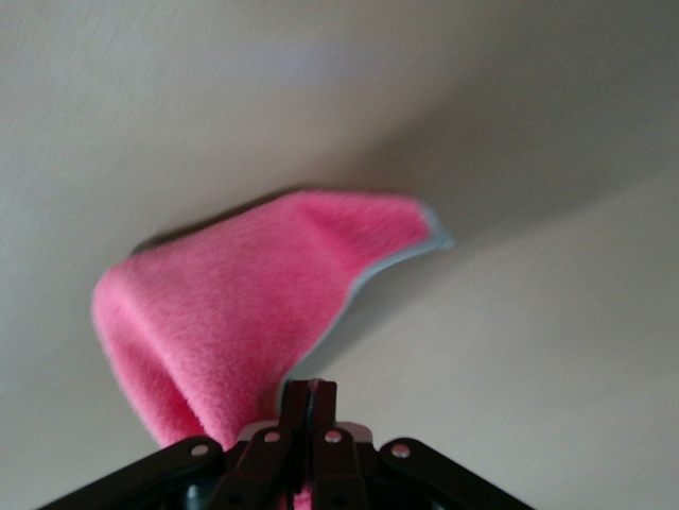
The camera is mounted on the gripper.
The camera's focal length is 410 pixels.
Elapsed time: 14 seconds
Prompt: If I'm looking through this camera, how far away is the cloth located at (x=245, y=308)? Reply in plain English.
Response: Its depth is about 17.9 centimeters.

Prompt: At what distance from the camera does pixel (x=348, y=225) appear? Reply in plain English.
Response: It's roughly 18.7 centimeters from the lens.

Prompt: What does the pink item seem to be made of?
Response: It seems to be made of a soft, fuzzy fabric.

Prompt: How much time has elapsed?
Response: 14 seconds

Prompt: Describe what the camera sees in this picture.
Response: A black gripper at the bottom of the picture is closed near a folded pink cloth with a grey-blue edge. Behind it is a plain, pale surface with a soft shadow stretching toward the upper right.

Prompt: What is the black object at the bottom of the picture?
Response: A robot gripper

